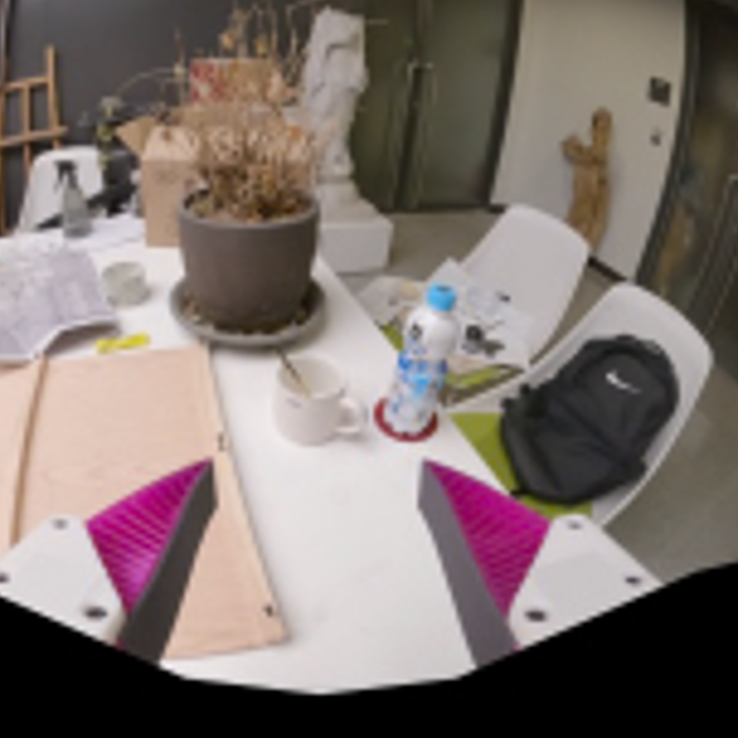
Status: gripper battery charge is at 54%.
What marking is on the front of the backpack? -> A white swoosh logo
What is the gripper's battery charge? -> 54%
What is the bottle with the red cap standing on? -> The bottle's cap is blue, not red; it stands on a red coaster.
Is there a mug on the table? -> Yes, there is.
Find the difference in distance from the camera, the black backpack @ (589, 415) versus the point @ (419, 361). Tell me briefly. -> By about 36.0 cm.
